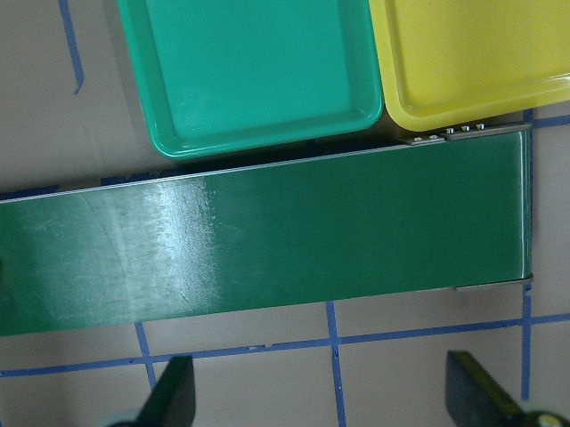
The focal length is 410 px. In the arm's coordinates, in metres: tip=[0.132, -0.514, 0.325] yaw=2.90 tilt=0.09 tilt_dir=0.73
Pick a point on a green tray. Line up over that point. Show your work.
Green tray: at (242, 75)
Going straight down, the gripper lands at: (311, 223)
Error right in the picture ≈ -0.073 m
Error up in the picture ≈ 0.153 m
Picture right, in the arm's axes = (cos(yaw), sin(yaw)) = (cos(2.90), sin(2.90)) = (-0.971, 0.239)
Picture up, in the arm's axes = (-sin(yaw), cos(yaw)) = (-0.239, -0.971)
Move = error right × picture right + error up × picture up = -0.073 × (-0.971, 0.239) + 0.153 × (-0.239, -0.971) = (0.034, -0.166) m
New position = tip + move = (0.132, -0.514) + (0.034, -0.166) = (0.166, -0.680) m
Length of the move = √(0.034² + (-0.166)²) = 0.169 m
Lined up already (within 0.02 m)? 0.169 ≥ 0.02, so no
